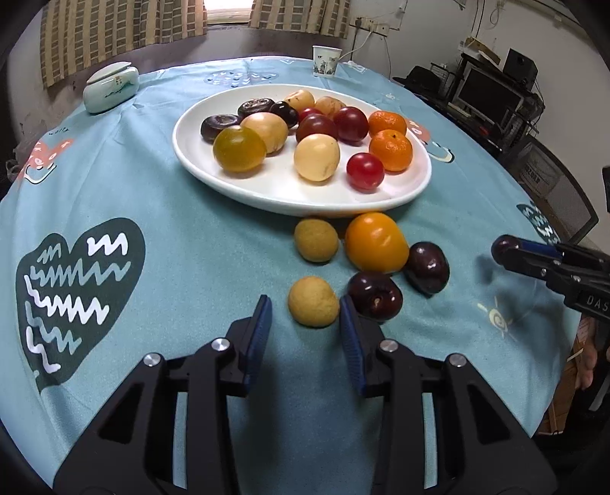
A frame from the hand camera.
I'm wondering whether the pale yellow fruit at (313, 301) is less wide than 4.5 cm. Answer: yes
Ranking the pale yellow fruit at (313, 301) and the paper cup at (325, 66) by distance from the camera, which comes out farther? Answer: paper cup
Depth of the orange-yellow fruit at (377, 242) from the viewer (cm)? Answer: 12.8
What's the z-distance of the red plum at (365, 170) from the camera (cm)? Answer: 17.3
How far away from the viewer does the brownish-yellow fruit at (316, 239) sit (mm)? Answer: 134
